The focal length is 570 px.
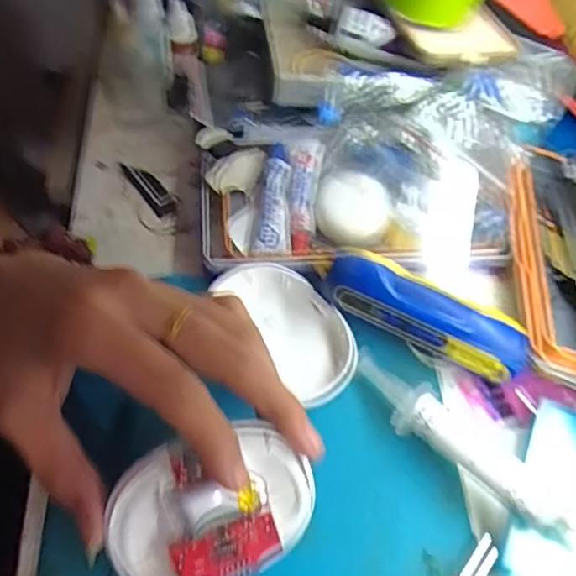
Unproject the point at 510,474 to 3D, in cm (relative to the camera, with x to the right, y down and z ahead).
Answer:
(10.0, 8.4, 25.4)

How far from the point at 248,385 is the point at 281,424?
22mm

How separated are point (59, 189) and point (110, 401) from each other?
199 mm

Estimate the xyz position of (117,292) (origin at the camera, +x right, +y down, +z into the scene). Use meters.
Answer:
(-0.070, 0.002, 0.233)

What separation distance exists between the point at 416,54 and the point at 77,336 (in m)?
0.293

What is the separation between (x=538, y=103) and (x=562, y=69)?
0.035 meters

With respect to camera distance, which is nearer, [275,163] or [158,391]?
[158,391]

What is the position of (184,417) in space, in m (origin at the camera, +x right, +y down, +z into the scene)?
(-0.039, 0.049, 0.213)

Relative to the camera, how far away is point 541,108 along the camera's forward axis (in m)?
0.346

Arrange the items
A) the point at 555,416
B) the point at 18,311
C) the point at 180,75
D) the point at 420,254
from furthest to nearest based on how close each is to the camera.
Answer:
the point at 180,75, the point at 420,254, the point at 555,416, the point at 18,311

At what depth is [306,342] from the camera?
1.026ft

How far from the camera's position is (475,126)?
350 mm

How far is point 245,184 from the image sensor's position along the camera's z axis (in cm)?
36.5

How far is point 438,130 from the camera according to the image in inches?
13.49

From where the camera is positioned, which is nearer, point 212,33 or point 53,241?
point 53,241

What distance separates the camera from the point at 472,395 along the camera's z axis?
31.3 centimetres

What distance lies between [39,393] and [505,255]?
0.878 feet

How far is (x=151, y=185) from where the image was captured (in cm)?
37.6

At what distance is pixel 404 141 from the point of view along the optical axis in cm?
35.8

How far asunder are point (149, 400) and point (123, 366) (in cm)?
1.6

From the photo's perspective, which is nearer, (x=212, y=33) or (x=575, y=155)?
(x=575, y=155)

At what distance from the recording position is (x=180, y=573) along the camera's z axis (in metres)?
0.228

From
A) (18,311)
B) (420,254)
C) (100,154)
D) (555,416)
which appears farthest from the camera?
(100,154)
